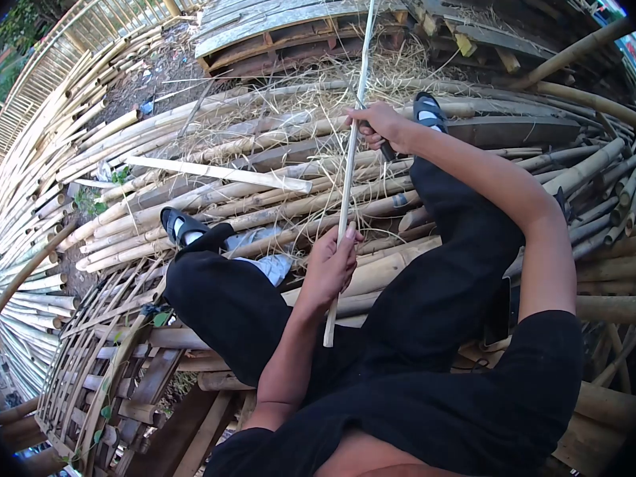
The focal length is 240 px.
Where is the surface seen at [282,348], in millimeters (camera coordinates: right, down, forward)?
(-52, 166, 337)

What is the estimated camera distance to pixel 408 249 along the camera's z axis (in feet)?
1.900

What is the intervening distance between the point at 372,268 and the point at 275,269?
1.035 ft

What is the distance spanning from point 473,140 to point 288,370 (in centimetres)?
91.5

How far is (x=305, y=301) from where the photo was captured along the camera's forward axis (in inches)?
12.73

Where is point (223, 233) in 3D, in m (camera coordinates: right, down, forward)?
(-0.262, -0.012, 0.643)

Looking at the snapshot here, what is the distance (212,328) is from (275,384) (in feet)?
0.436

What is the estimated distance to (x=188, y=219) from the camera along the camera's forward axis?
69.9 cm

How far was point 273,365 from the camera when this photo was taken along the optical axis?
34.4 cm

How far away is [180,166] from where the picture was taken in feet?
2.662

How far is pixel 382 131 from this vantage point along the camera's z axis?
0.342m

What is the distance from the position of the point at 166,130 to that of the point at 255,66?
22.05 inches

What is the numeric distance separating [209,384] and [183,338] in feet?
0.620

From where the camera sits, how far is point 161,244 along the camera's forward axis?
79.9 centimetres

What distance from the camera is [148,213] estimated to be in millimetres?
744

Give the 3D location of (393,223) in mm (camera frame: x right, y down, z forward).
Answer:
(241, -46, 754)

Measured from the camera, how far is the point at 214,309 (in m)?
0.335

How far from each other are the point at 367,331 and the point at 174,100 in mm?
1604
